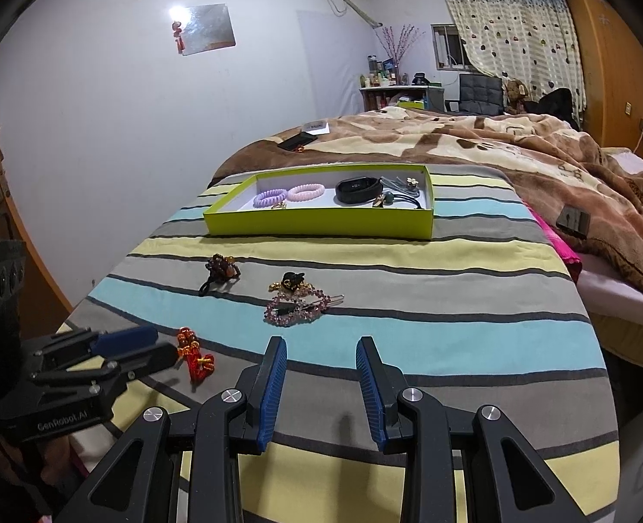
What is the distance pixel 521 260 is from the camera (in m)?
0.198

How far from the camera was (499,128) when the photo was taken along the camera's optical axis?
0.933 metres

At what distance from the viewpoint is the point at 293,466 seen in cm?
10.4

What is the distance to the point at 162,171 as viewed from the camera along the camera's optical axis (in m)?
1.311

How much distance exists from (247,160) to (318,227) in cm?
73.3

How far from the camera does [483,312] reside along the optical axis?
167mm

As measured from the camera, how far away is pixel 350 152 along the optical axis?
0.826 m

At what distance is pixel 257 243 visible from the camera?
0.965ft

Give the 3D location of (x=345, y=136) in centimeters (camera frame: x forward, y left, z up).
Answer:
(98.0, -9.8, 50.3)

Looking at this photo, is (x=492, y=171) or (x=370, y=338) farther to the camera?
(x=492, y=171)

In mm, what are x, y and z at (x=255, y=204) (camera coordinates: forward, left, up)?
(387, 100, 87)

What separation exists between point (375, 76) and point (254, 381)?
2.969 metres

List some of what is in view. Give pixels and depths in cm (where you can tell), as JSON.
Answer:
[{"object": "lime green tray", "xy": [321, 224], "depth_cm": 27.7}, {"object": "red-and-gold bead charm", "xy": [194, 351], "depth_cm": 17.2}, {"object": "pink crystal heart clip", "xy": [295, 310], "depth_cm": 20.1}, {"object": "black phone", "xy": [297, 142], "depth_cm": 96.2}, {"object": "dark beaded tie", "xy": [222, 267]}, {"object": "brown blanket", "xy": [515, 144], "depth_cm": 78.4}]

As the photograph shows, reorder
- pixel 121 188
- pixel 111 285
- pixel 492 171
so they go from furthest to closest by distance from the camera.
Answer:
1. pixel 121 188
2. pixel 492 171
3. pixel 111 285

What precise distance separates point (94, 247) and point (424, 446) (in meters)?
1.719

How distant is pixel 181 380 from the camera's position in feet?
0.516

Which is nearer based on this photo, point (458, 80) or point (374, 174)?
point (374, 174)

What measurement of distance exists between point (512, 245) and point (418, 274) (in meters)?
0.112
